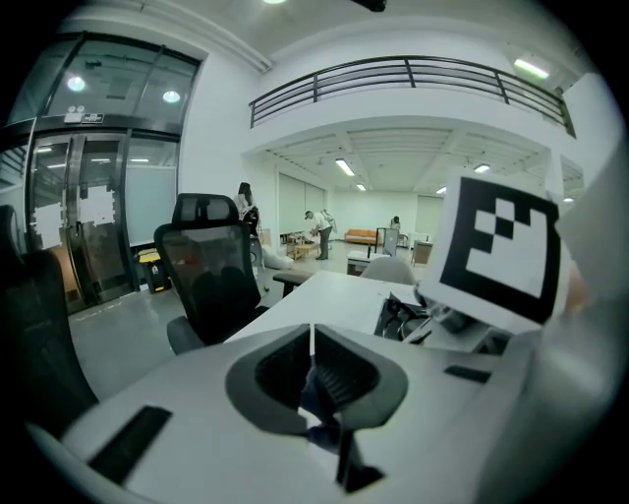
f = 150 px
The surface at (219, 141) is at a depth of two hundred ten centimetres.
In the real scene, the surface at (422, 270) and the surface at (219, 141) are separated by five hundred fifty centimetres, point to point.
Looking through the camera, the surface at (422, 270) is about three hundred forty-seven centimetres away.
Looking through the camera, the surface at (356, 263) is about two hundred two centimetres away.
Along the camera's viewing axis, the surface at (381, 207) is four hundred ninety-one centimetres out.
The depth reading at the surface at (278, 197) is three hundred seventy-two centimetres.
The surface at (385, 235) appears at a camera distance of four hundred eight centimetres.
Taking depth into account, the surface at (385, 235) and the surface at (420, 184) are two hundred thirty-seven centimetres apart.
